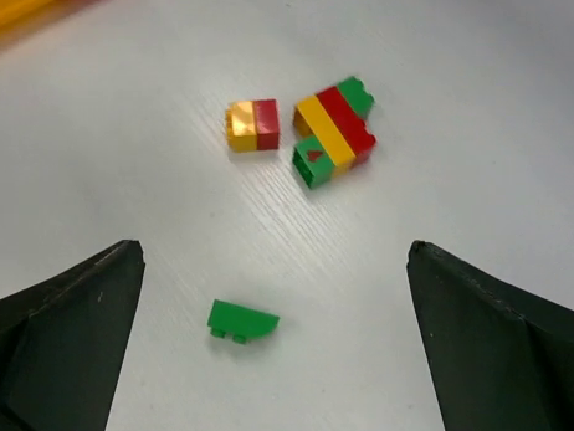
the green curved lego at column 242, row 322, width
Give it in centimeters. 2.4 centimeters
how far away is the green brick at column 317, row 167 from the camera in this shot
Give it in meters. 0.378 meters
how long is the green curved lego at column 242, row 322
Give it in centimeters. 4.3 centimeters
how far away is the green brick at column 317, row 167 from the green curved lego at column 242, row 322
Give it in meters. 0.128 meters
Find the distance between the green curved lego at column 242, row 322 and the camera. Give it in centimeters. 33.6 centimeters
